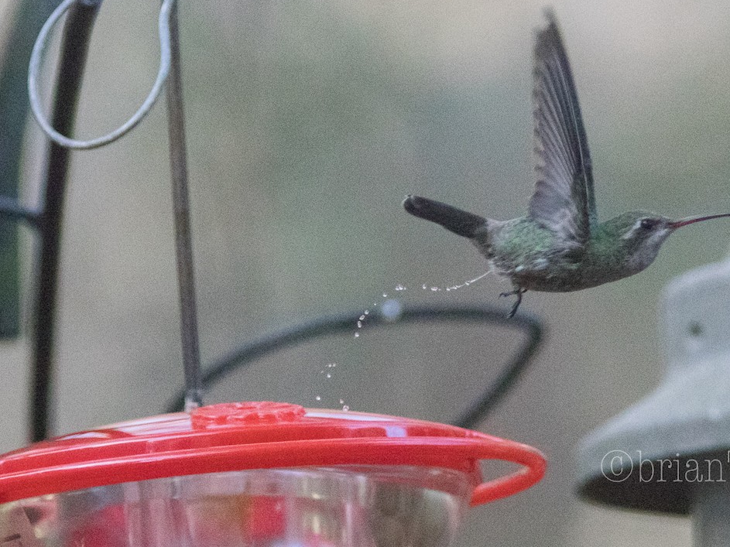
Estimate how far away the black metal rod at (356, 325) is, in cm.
420.6
